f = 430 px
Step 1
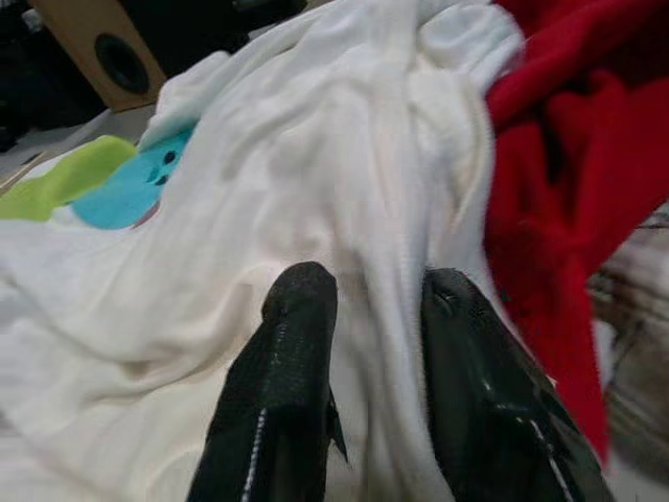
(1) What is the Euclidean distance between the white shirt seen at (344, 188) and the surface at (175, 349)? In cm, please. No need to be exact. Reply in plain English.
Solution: As the crow flies, the white shirt seen at (344, 188) to the surface at (175, 349) is 7 centimetres.
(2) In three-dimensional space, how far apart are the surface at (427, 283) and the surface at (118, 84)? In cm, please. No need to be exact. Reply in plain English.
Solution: As the crow flies, the surface at (427, 283) to the surface at (118, 84) is 99 centimetres.
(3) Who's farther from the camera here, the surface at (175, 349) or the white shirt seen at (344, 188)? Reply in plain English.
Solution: Between the surface at (175, 349) and the white shirt seen at (344, 188), the greater distance from the camera belongs to the surface at (175, 349).
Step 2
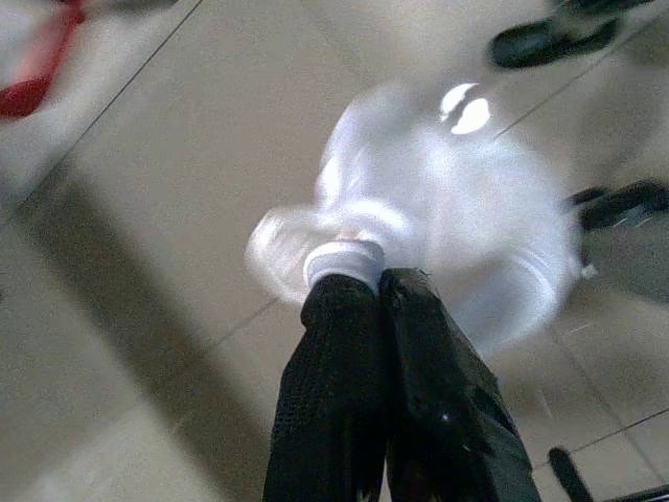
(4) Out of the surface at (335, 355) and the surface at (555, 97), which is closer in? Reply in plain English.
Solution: Of the surface at (335, 355) and the surface at (555, 97), the one in front from the camera's view is the surface at (335, 355).
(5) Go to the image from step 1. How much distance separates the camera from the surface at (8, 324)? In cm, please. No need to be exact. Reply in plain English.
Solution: Relative to the camera, the surface at (8, 324) sits at a depth of 16 centimetres.
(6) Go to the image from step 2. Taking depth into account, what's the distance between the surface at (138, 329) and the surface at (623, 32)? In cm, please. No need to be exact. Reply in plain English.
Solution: The real-world distance between the surface at (138, 329) and the surface at (623, 32) is approximately 106 centimetres.
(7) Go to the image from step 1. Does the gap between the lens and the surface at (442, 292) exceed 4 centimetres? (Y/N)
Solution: Y
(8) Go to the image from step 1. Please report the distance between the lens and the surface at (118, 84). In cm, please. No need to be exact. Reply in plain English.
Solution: The scene depth at the surface at (118, 84) is 88 centimetres.
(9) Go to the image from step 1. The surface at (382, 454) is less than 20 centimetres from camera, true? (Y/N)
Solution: Y
